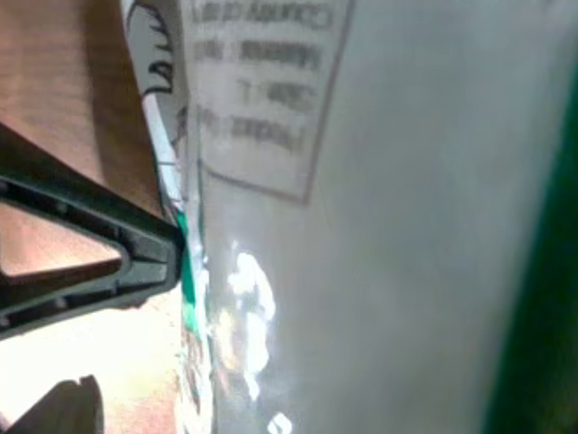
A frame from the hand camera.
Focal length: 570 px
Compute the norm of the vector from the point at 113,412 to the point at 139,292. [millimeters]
112 mm.

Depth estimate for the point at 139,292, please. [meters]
0.145 m.

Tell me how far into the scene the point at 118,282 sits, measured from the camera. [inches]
5.7 in.

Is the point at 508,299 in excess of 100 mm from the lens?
No.

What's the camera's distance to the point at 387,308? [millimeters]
84 mm.

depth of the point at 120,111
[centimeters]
16.7 cm.

